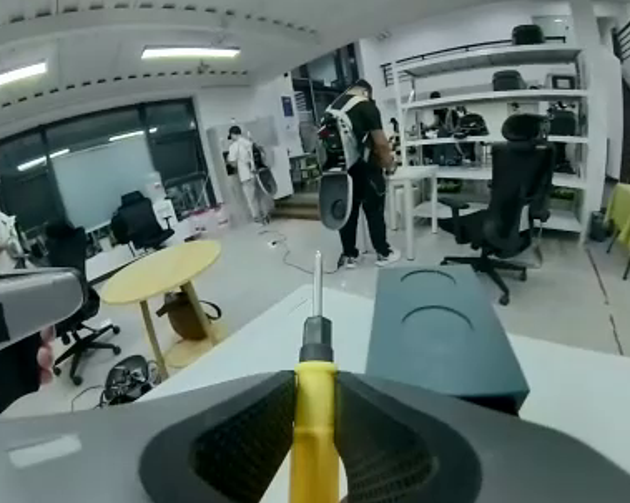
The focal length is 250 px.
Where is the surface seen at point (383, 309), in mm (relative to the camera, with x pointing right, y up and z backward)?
(87, -74, -308)

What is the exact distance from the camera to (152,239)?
3.215 m

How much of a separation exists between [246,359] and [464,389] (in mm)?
303

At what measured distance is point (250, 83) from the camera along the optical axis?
4.633 metres

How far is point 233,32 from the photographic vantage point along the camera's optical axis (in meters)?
2.373

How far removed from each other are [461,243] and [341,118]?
46.08 inches

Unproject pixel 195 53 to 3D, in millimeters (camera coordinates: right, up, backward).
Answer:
(-1421, 2346, -2357)

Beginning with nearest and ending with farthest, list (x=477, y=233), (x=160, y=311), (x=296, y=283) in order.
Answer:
(x=160, y=311) → (x=477, y=233) → (x=296, y=283)

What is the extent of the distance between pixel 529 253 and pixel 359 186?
1.676m

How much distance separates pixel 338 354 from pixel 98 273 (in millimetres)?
4642

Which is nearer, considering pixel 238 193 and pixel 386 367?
pixel 386 367

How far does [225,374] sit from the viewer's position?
0.342 metres

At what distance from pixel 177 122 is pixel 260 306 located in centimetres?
409.4

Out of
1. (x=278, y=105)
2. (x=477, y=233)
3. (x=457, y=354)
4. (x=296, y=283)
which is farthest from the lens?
(x=278, y=105)

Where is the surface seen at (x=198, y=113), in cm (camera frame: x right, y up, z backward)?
(-216.1, 256.4, -408.8)

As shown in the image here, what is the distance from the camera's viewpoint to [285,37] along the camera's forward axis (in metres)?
2.831

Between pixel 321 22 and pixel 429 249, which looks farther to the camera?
pixel 321 22

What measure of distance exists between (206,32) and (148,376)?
3800mm

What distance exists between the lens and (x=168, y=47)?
80.65 inches

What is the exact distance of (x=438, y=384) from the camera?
0.194 meters

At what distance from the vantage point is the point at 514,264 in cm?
164.5

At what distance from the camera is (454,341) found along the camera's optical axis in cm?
23.6

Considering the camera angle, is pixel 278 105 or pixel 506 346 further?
pixel 278 105
